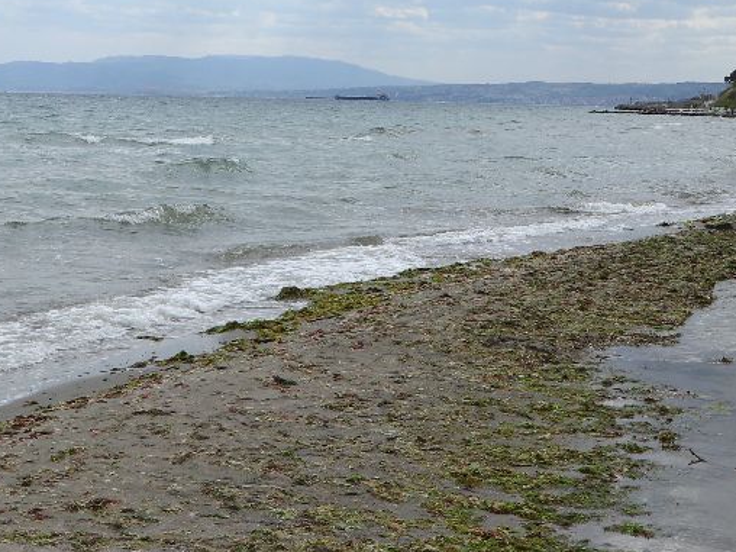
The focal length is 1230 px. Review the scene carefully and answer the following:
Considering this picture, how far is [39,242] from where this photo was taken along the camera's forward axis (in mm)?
22175

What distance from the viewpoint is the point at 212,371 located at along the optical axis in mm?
11165

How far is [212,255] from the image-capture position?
840 inches

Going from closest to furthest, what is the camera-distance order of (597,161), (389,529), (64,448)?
1. (389,529)
2. (64,448)
3. (597,161)

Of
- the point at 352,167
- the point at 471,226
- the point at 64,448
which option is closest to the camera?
the point at 64,448

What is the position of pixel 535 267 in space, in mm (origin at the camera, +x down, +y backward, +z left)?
(-135, -17960, -2451)

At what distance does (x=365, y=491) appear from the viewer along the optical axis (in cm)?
777

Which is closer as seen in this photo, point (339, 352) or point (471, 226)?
point (339, 352)

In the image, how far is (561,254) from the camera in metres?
19.5

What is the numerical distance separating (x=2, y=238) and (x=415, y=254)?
7465mm

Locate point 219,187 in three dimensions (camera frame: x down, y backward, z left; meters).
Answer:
(-2.54, -35.15, 4.24)

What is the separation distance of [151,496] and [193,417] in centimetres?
180

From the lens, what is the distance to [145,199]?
101 ft

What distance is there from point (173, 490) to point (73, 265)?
40.9 ft

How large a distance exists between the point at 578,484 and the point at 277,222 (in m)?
19.2

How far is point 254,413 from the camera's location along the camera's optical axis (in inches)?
374

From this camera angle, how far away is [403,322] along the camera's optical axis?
13.5 meters

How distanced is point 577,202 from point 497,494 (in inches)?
1019

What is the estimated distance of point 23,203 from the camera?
2884 cm

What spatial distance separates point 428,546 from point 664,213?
23623mm

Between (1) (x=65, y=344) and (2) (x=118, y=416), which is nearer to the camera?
(2) (x=118, y=416)

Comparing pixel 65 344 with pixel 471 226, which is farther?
pixel 471 226

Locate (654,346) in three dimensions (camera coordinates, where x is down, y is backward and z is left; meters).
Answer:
(0.72, -12.53, -2.92)
